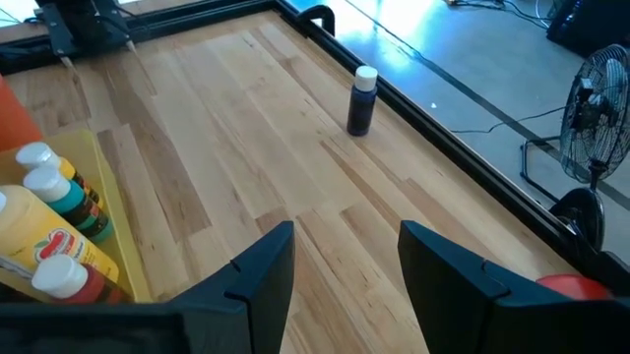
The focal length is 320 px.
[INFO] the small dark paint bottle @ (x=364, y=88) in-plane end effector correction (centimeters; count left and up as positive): -4.3, +1.9
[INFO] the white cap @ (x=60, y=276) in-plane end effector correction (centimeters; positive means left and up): +20.1, -9.3
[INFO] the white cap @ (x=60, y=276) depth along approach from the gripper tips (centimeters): 9.3
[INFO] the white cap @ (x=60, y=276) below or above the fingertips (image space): below
